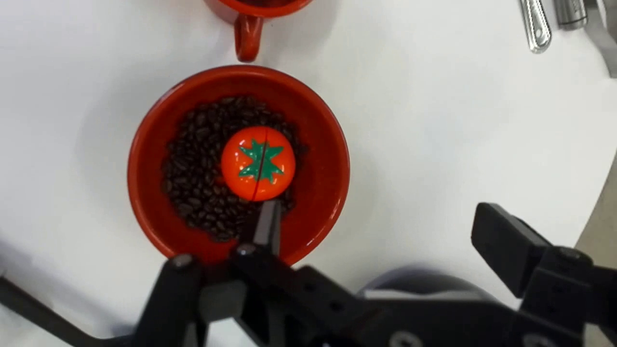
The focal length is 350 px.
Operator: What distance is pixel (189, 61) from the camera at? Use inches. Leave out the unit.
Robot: 11.0
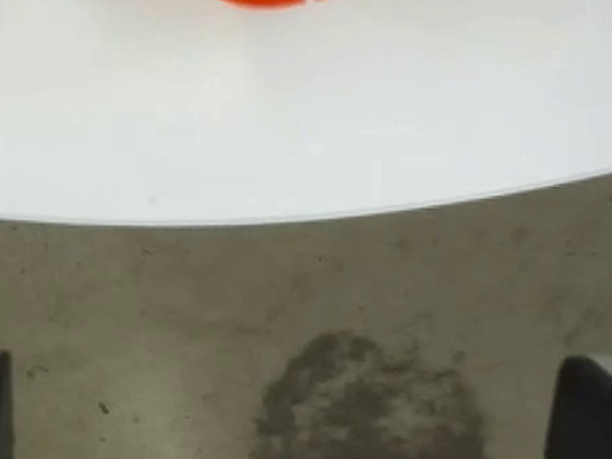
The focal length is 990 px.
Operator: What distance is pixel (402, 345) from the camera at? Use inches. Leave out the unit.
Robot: 53.7
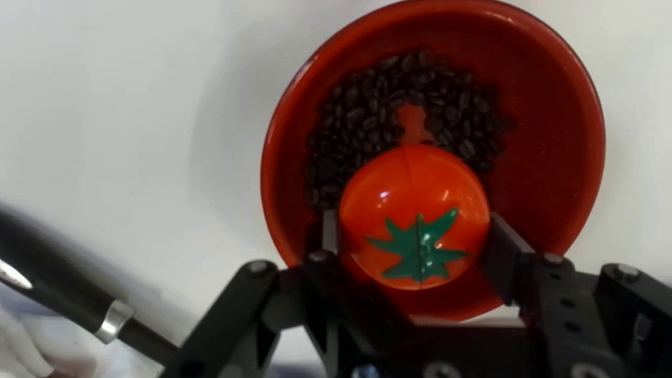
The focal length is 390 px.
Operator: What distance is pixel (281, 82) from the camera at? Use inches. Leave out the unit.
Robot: 8.5
